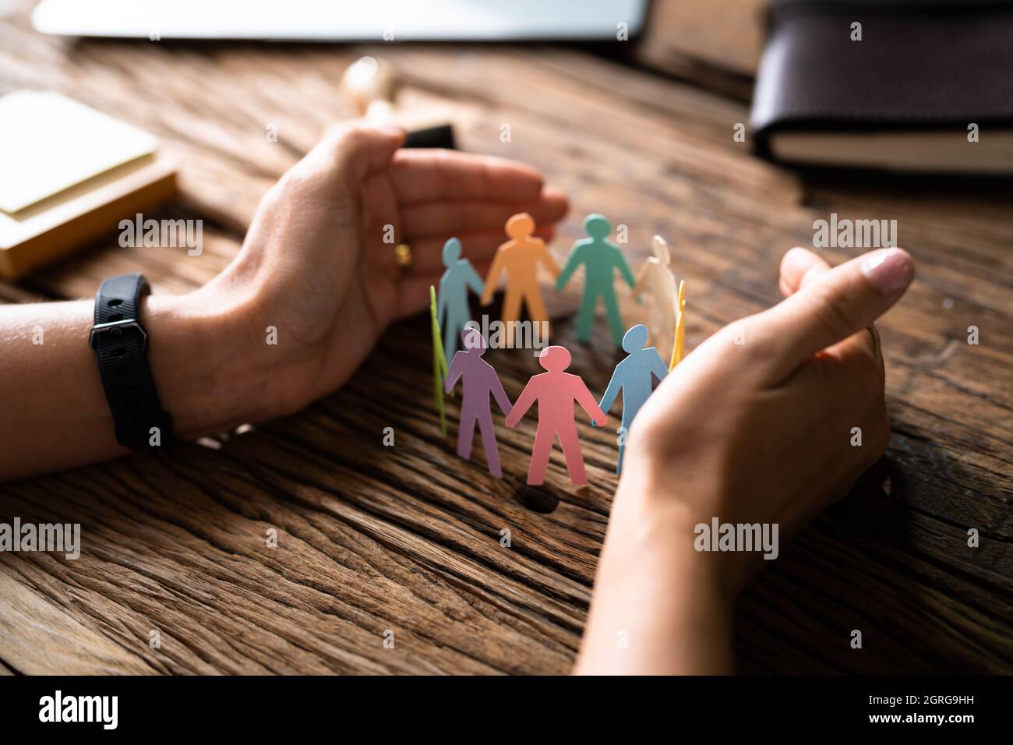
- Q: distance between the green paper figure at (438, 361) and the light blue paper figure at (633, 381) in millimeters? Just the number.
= 74
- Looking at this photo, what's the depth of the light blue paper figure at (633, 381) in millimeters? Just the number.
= 459
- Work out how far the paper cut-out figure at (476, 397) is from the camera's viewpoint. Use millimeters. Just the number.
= 469
